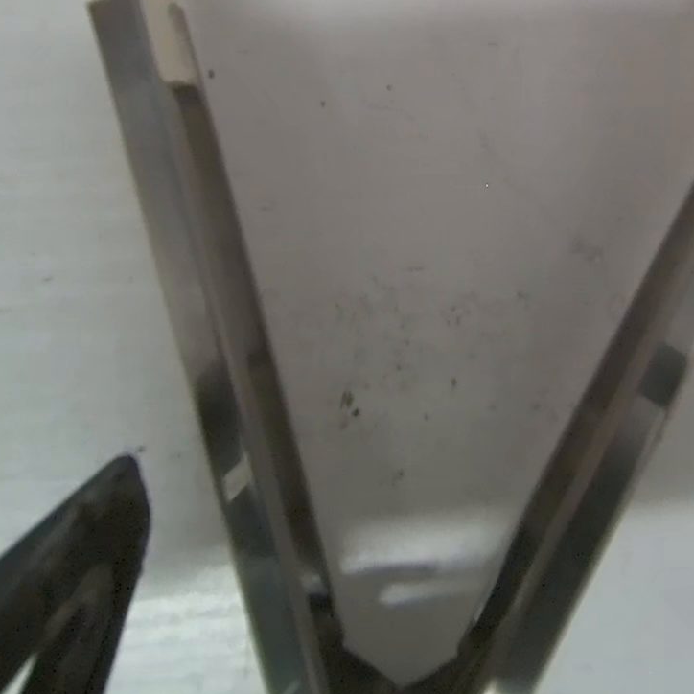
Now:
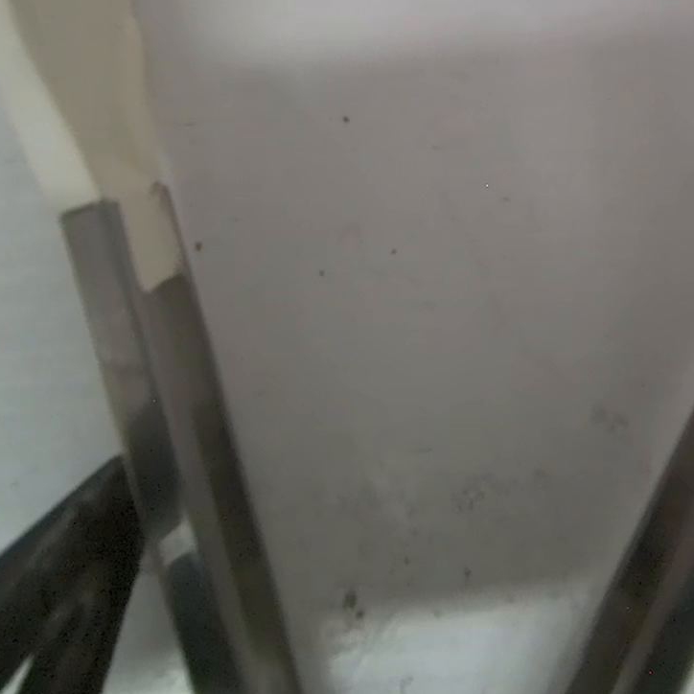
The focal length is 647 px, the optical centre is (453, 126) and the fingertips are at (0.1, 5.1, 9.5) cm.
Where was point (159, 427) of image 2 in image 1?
[177, 203]
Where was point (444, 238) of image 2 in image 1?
[436, 77]
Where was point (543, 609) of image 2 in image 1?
[523, 417]
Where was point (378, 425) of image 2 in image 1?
[373, 244]
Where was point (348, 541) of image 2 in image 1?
[346, 346]
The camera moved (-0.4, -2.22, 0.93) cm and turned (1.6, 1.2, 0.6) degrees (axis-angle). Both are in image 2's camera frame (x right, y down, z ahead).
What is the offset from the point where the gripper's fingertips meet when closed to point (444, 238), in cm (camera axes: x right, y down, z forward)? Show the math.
Match in image 1: (436, 77)
Lens distortion: small
With the camera's turn undone = (436, 77) rotated by (-1.6, -1.2, -0.6) degrees = (422, 95)
Parallax in y = 95 - 238 = -143 px
Pixels from centre = 95 - 126 = -31 px
Depth = (focal length * move down - pixels from centre * move ahead) / parallax = (647 * (-2.22) - (-31) * 0.93) / (-143) = (-1436.34 - (-28.83)) / (-143) = -1407.51 / (-143) = 9.8 cm
Right of the camera = (x - centre x) * depth / focal length = (444 - 453) * 9.8 / 647 = -0.1 cm
Down from the camera = (y - centre y) * depth / focal length = (238 - 126) * 9.8 / 647 = 1.7 cm
Offset = (right, down, depth) - fingertips = (-0.1, 1.7, 9.8) - (0.1, 5.1, 9.5) = (-0.2, -3.4, 0.3) cm
Between the fingers? no
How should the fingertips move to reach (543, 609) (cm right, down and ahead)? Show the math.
Match in image 1: (523, 417)
Lens distortion: small
With the camera's turn undone = (523, 417) rotated by (-1.6, -1.2, -0.6) degrees = (513, 438)
Parallax in y = 438 - 609 = -171 px
Pixels from centre = 438 - 126 = 312 px
Depth = (focal length * move down - pixels from centre * move ahead) / parallax = (647 * (-2.22) - 312 * 0.93) / (-171) = (-1436.34 - 290.16) / (-171) = -1726.5 / (-171) = 10.1 cm
Right of the camera ~ 1.4 cm
Down from the camera ~ 7.0 cm
Offset = (right, down, depth) - fingertips = (1.4, 7.0, 10.1) - (0.1, 5.1, 9.5) = (1.3, 1.9, 0.6) cm
Between the fingers? no
